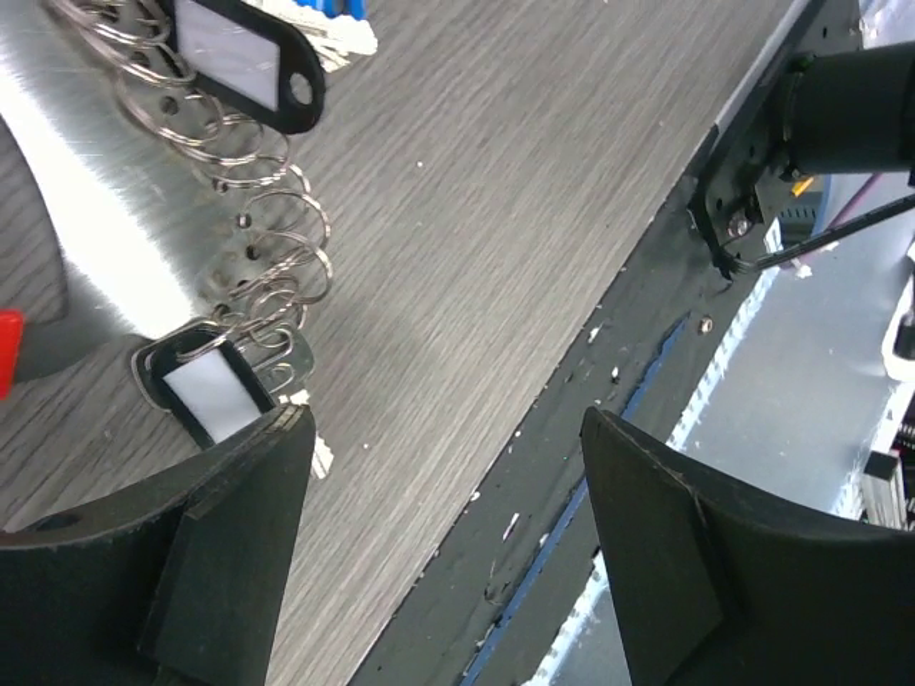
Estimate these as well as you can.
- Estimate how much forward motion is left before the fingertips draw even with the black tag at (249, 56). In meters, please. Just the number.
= 0.039
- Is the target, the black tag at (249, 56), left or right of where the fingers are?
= left
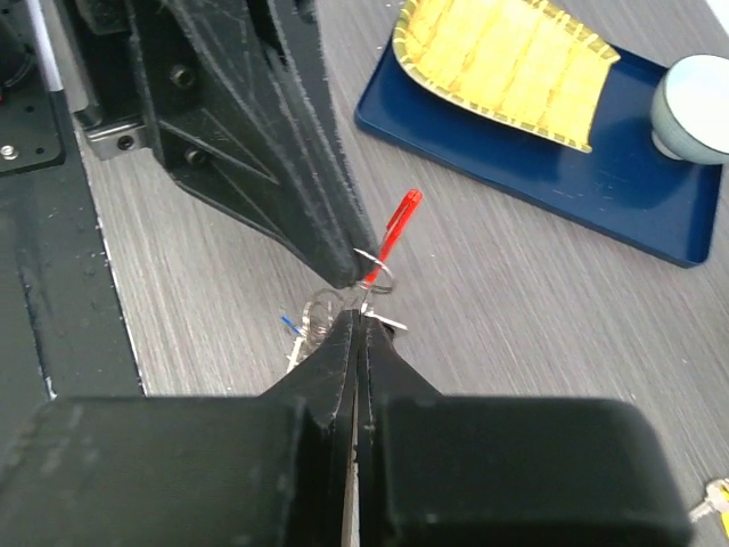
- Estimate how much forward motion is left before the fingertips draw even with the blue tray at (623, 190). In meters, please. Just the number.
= 0.258
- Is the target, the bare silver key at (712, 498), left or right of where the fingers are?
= right
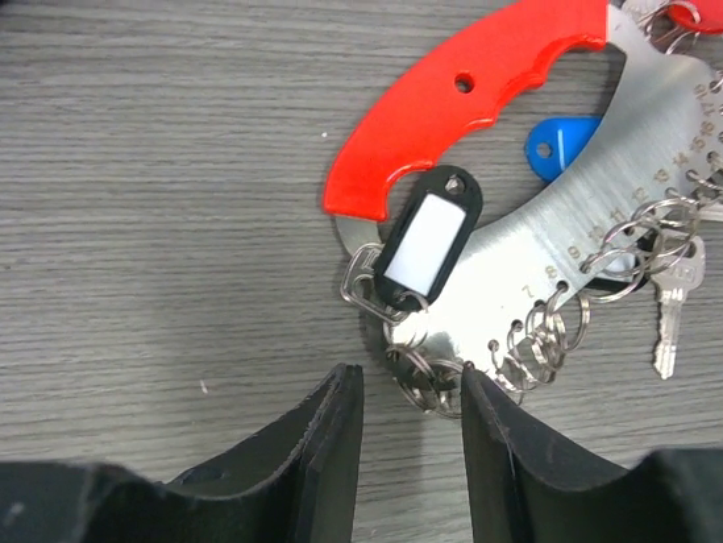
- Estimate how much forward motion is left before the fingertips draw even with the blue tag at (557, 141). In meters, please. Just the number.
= 0.074
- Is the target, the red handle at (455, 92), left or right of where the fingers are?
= right
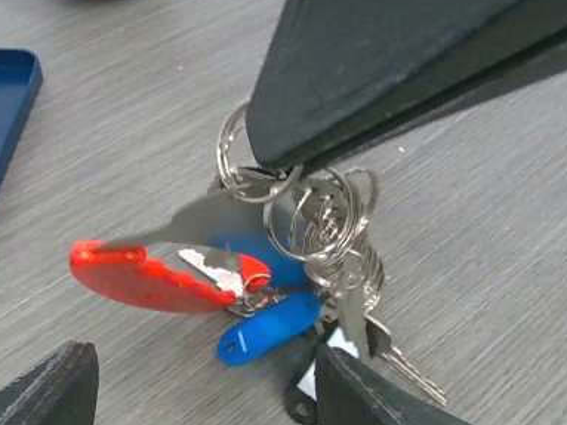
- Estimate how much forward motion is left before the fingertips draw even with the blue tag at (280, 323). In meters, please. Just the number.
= 0.054
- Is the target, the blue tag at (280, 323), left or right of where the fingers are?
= right
